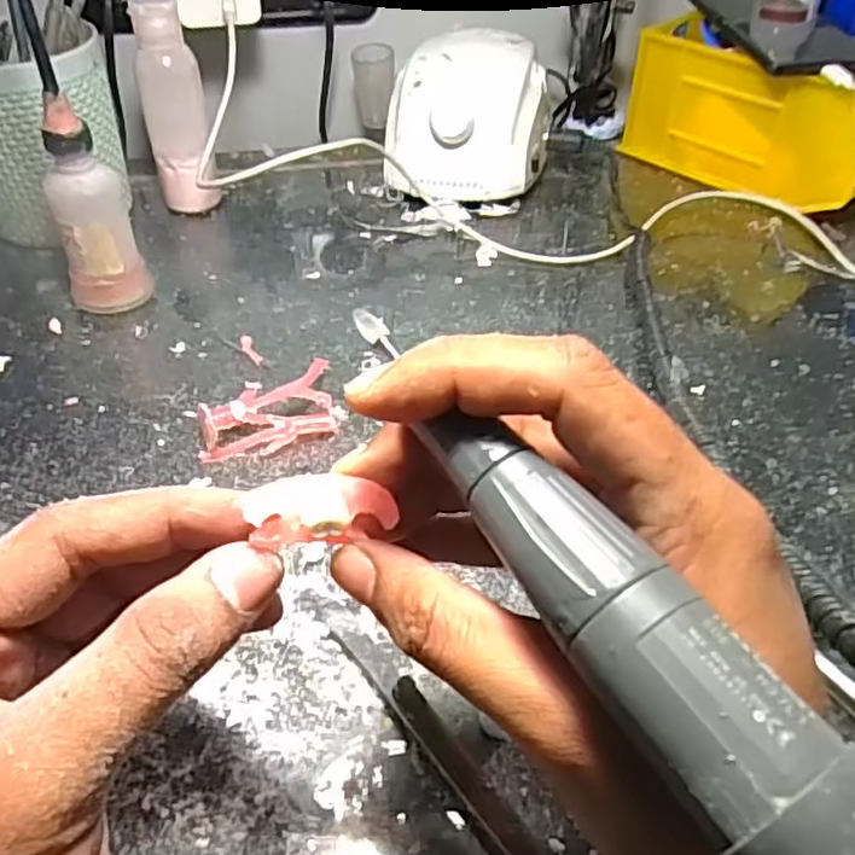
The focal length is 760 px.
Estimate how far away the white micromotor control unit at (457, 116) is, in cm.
52.9
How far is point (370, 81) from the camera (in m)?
0.540
